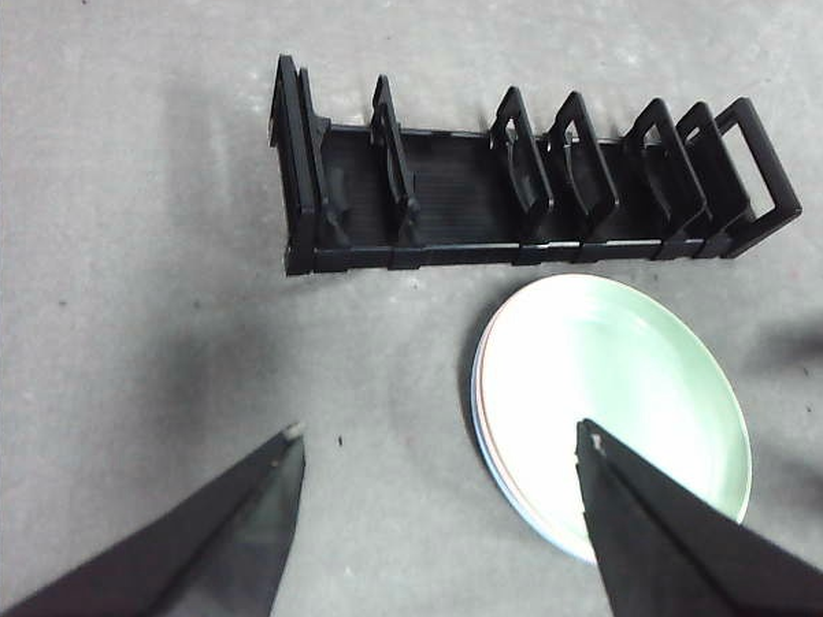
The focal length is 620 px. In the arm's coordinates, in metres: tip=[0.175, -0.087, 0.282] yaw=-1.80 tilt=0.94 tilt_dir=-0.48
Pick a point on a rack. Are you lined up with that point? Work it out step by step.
Rack: at (526, 182)
Spot straight below the gripper: (294, 586)
Offset right in the picture ~ 0.135 m
Offset up in the picture ~ 0.274 m
Picture right, in the arm's axes = (cos(yaw), sin(yaw)) = (cos(-1.80), sin(-1.80)) = (-0.227, -0.974)
Picture up, in the arm's axes = (-sin(yaw), cos(yaw)) = (0.974, -0.227)
Move = offset right * picture right + offset up * picture up = 0.135 * (-0.227, -0.974) + 0.274 * (0.974, -0.227) = (0.236, -0.194) m
Target = tip + move = (0.175, -0.087) + (0.236, -0.194) = (0.411, -0.281) m
Distance to move = sqrt(0.236**2 + (-0.194)**2) = 0.306 m
Lined up (within 0.02 m)? 0.306 >= 0.02, so no
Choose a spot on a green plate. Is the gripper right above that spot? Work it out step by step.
Green plate: at (616, 400)
Spot straight below the gripper: (294, 586)
Offset right in the picture ~ 0.218 m
Offset up in the picture ~ 0.129 m
Picture right, in the arm's axes = (cos(yaw), sin(yaw)) = (cos(-1.80), sin(-1.80)) = (-0.227, -0.974)
Picture up, in the arm's axes = (-sin(yaw), cos(yaw)) = (0.974, -0.227)
Move = offset right * picture right + offset up * picture up = 0.218 * (-0.227, -0.974) + 0.129 * (0.974, -0.227) = (0.076, -0.242) m
Target = tip + move = (0.175, -0.087) + (0.076, -0.242) = (0.251, -0.329) m
Distance to move = sqrt(0.076**2 + (-0.242)**2) = 0.254 m
Lined up (within 0.02 m)? 0.254 >= 0.02, so no
